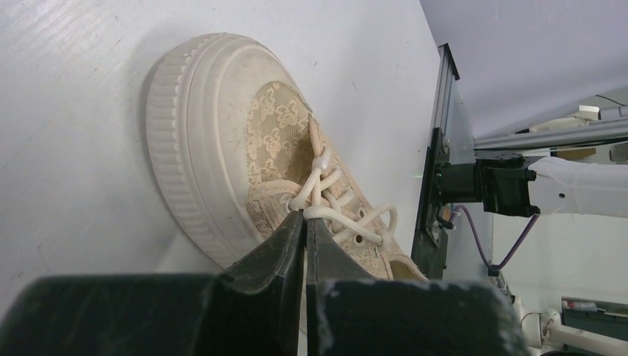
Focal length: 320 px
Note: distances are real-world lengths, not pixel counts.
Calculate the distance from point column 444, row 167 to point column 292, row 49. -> About 343 millimeters, straight-line.
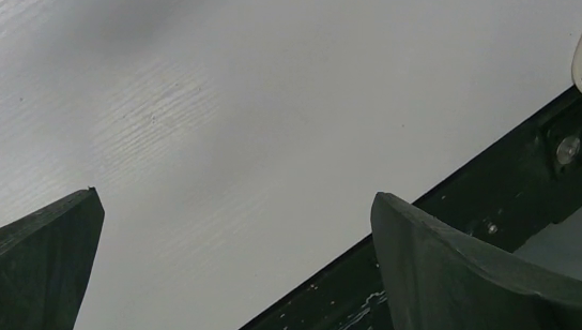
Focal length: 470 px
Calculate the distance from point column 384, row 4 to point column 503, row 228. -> About 267 millimeters, straight-line.
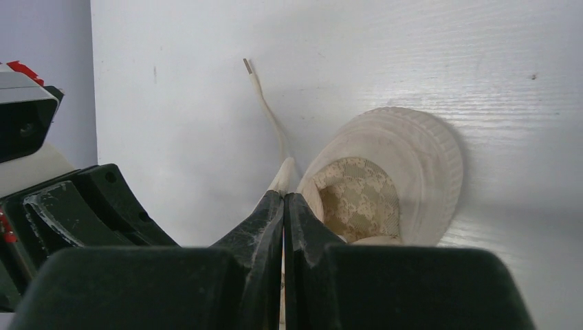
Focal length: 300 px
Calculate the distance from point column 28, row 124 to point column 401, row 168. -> About 201 millimeters, straight-line.
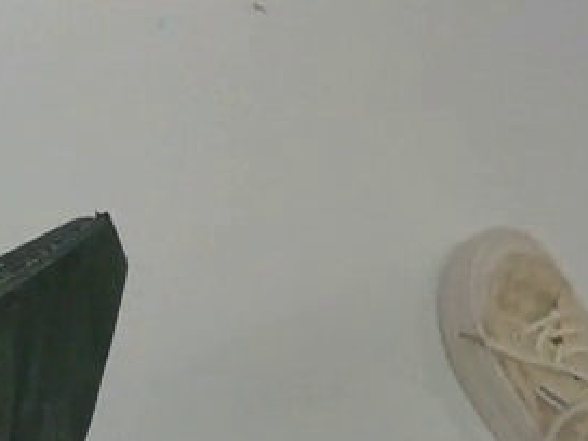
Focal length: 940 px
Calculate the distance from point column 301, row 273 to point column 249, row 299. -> About 42 millimeters, straight-line.
